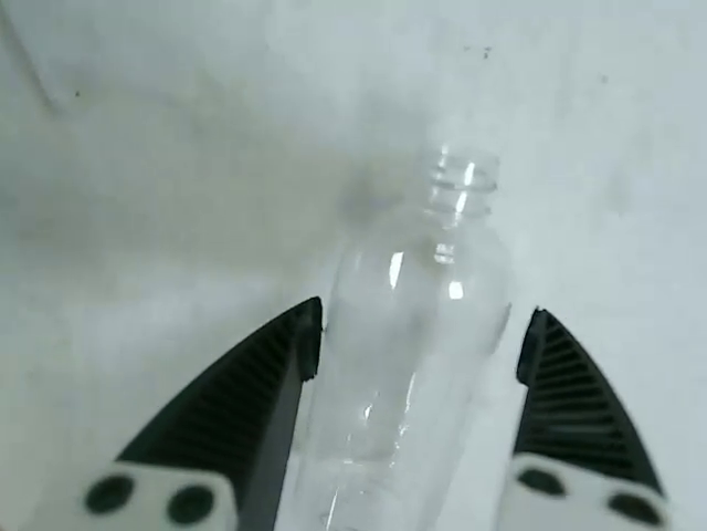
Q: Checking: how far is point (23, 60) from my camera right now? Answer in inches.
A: 4.4
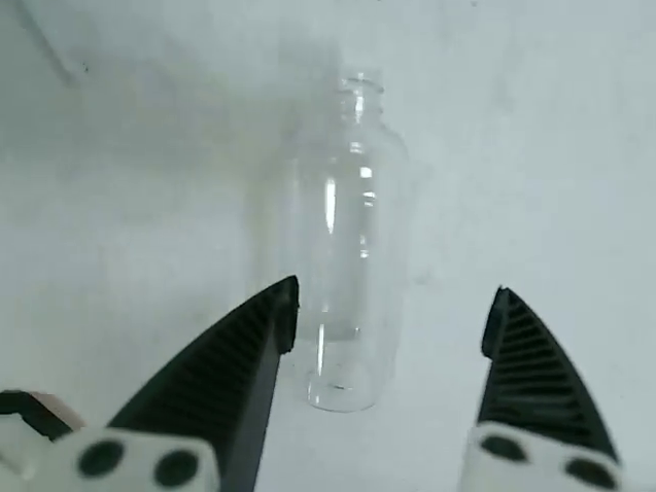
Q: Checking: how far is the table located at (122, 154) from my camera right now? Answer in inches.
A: 6.3
